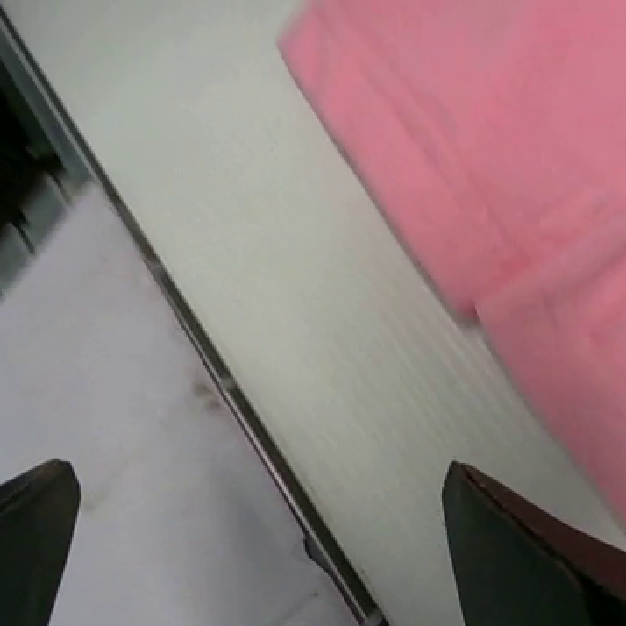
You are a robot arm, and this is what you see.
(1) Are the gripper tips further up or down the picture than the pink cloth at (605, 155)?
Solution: down
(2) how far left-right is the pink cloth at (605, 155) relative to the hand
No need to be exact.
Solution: right 3in
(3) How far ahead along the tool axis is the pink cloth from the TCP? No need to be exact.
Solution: 3in
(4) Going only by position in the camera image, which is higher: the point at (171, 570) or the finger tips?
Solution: the finger tips
